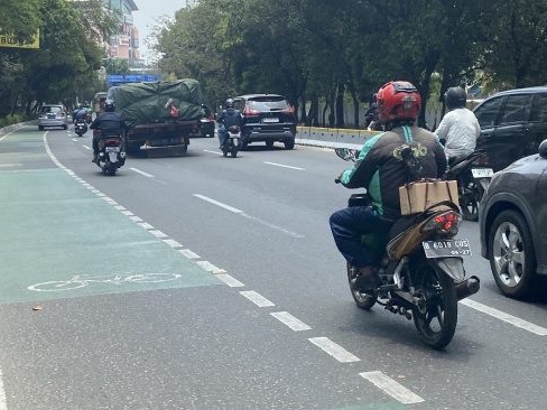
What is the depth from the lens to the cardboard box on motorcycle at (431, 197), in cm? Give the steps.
Opposite edges: (399, 199), (458, 191)
True size across the view ≈ 38.3 cm
Size in the image = sqrt((458 - 399)^2 + (199 - 191)^2) = 60 px
Focal length ≈ 1000 px
Depth = focal length * true size / size in the image = 1000 * 38.3 / 60 = 638.3 cm
